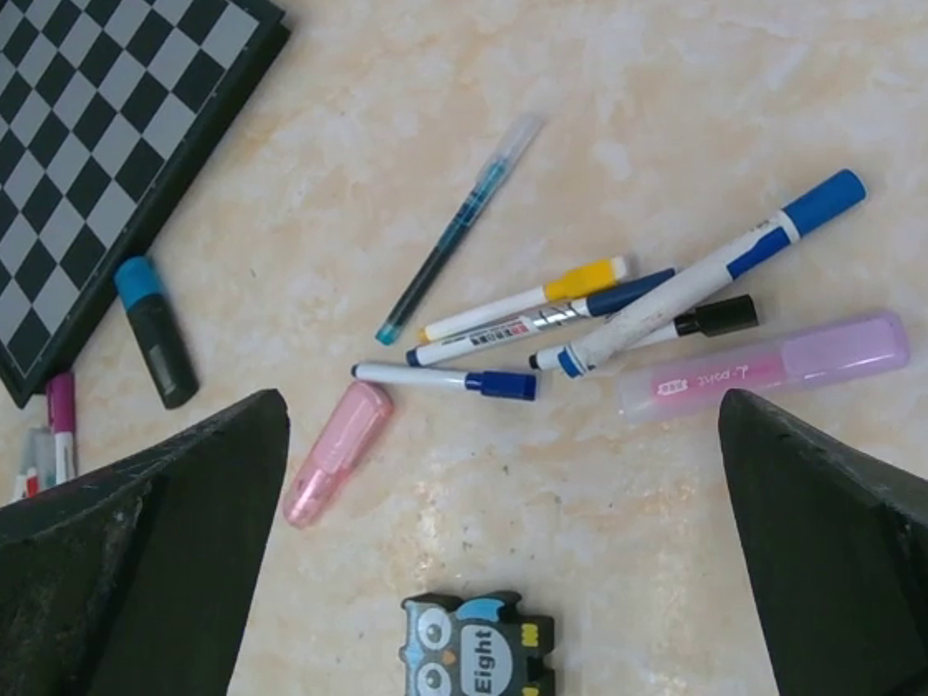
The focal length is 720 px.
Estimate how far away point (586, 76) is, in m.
0.37
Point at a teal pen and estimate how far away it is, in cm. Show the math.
Location: (520, 134)
Edges: (379, 342), (534, 115)
Span in the image = √((534 - 379)² + (342 - 115)²) = 275 px
Actual span ≈ 14.3 cm
Distance from the camera = focal length × actual span / span in the image = 720 × 14.3 / 275 = 37.4 cm
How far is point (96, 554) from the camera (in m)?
0.08
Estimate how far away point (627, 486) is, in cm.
31.5
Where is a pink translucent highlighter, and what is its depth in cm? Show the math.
Location: (846, 349)
Edges: (620, 401), (906, 336)
Span in the image = √((906 - 620)² + (401 - 336)²) = 293 px
Actual span ≈ 11.7 cm
Distance from the camera = focal length × actual span / span in the image = 720 × 11.7 / 293 = 28.8 cm
